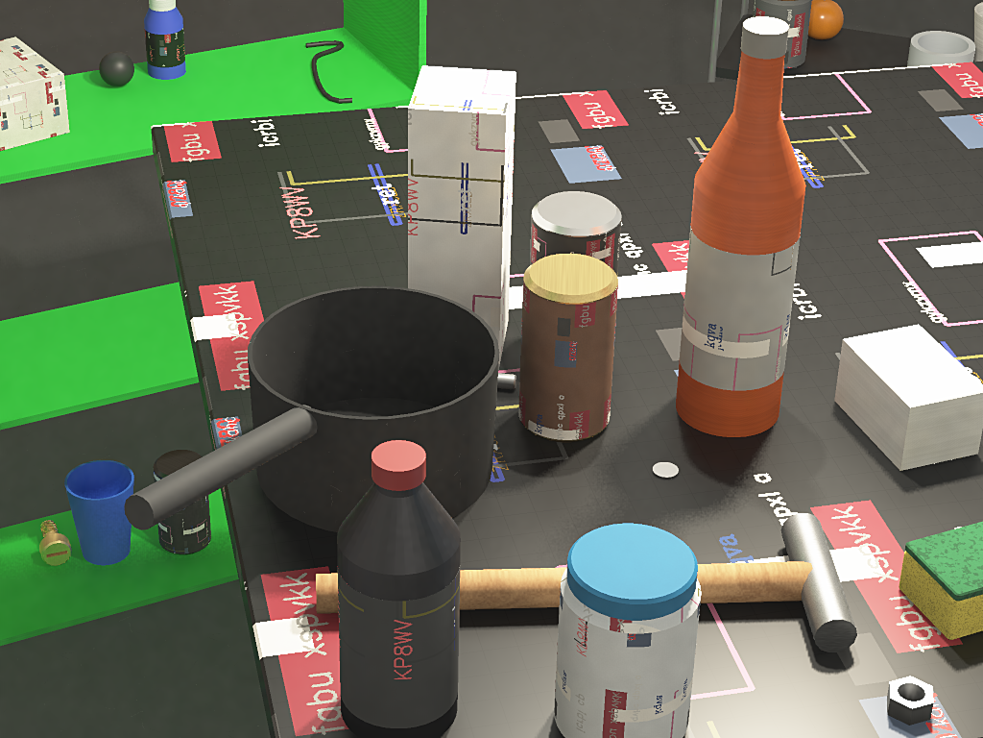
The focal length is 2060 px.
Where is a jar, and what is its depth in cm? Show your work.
Pixel: (627, 634)
Opposite edges: (558, 628), (696, 635)
Size in pixels = √((696 − 558)² + (635 − 628)²) = 138 px
Physical size ≈ 7.8 cm
Distance from the camera = focal length × physical size / size in pixels = 2060 × 7.8 / 138 = 116.4 cm
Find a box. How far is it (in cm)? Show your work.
Pixel: (910, 397)
Opposite edges: (856, 336), (967, 455)
Size in pixels = √((967 − 856)² + (455 − 336)²) = 163 px
Physical size ≈ 11.6 cm
Distance from the camera = focal length × physical size / size in pixels = 2060 × 11.6 / 163 = 146.6 cm
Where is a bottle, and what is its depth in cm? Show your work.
Pixel: (398, 603)
Opposite edges: (338, 589), (459, 589)
Size in pixels = 459 − 338 = 121 px
Physical size ≈ 6.8 cm
Distance from the camera = focal length × physical size / size in pixels = 2060 × 6.8 / 121 = 115.8 cm
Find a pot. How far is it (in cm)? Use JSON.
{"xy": [352, 376], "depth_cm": 149.7}
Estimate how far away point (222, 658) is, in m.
2.46
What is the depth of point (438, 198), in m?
1.48
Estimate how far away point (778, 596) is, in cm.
131.3
